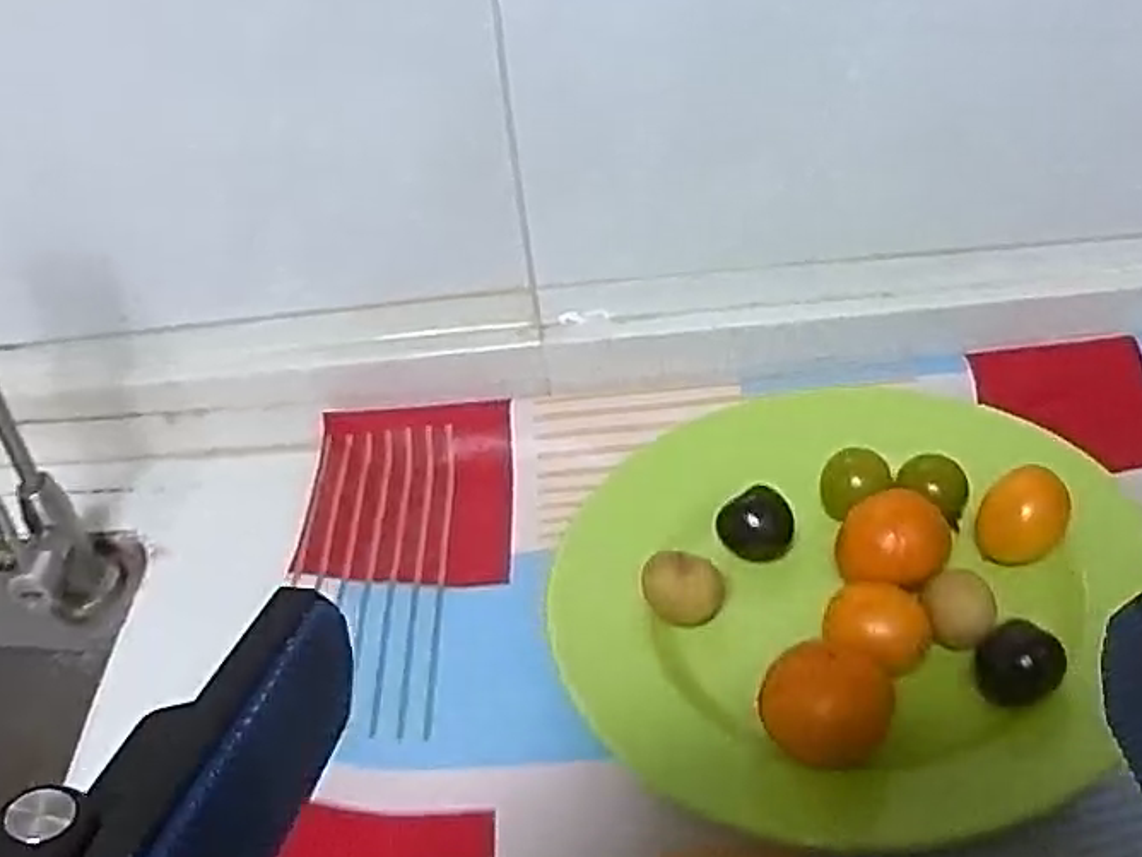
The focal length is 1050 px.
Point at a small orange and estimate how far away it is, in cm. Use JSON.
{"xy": [894, 541], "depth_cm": 34.3}
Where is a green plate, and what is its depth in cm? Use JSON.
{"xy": [667, 695], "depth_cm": 32.0}
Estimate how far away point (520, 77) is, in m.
0.402
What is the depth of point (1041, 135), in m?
0.439
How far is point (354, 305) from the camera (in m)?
0.445
